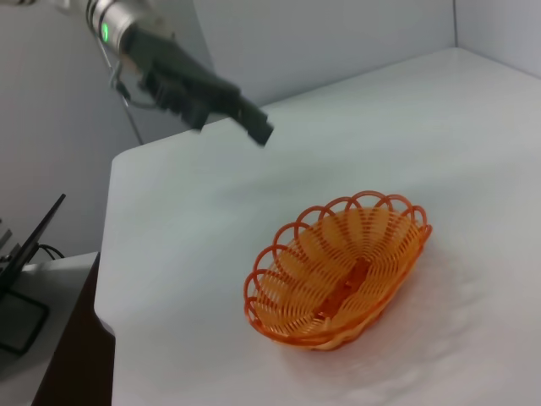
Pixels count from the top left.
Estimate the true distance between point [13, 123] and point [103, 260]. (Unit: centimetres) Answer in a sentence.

The distance from point [13, 123] to point [103, 260] is 73.4cm.

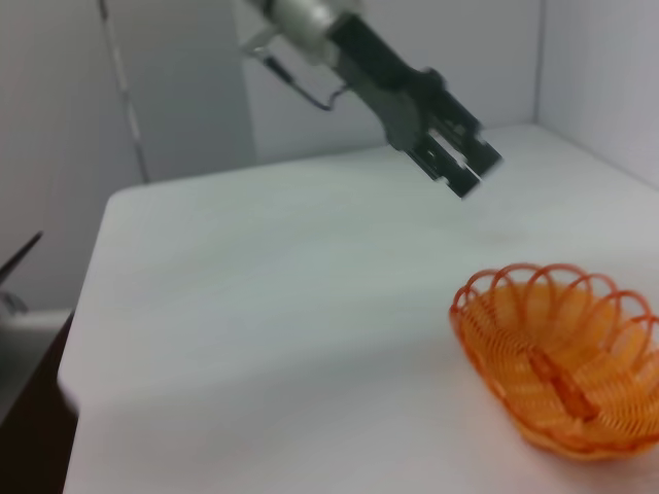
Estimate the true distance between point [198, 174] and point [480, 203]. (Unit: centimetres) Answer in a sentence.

The distance from point [198, 174] to point [480, 203] is 67.3cm.

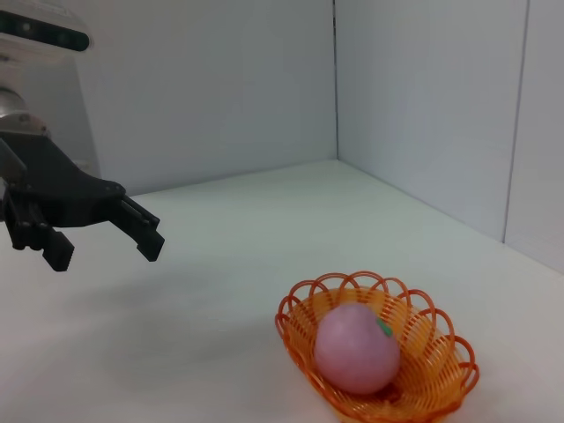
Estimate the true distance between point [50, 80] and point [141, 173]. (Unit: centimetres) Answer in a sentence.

The distance from point [50, 80] to point [141, 173] is 23.2cm.

